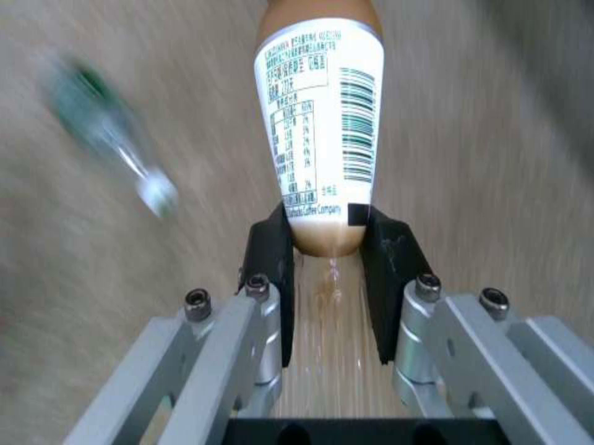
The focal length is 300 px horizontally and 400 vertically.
<question>Judge whether point [435, 82] lies more than 12in away from the camera. Write 1 for yes and 0 for no.</question>
<answer>1</answer>
<question>Distance between point [140, 104] and point [90, 298] please
Answer in a sentence.</question>
<answer>My estimate is 7.2in.</answer>
<question>Estimate the camera's range to point [183, 76]. Tell me briefly.</question>
<answer>Maybe 15.2in.</answer>
<question>camera to point [90, 298] distance pls
Tell me briefly.</question>
<answer>Around 13.4in.</answer>
<question>Could you check if point [523, 65] is closer to the camera than 7in? Write 1 for yes and 0 for no.</question>
<answer>0</answer>
<question>Say whether point [52, 22] is located less than 37in from the camera that shot this. Write 1 for yes and 0 for no.</question>
<answer>1</answer>
<question>Between point [183, 76] and point [52, 22], how far is it? Tell me briefly.</question>
<answer>Roughly 7.0in in a straight line.</answer>
<question>Please report the distance between the lens and point [140, 104]. Tell me briefly.</question>
<answer>Depth: 15.0in.</answer>
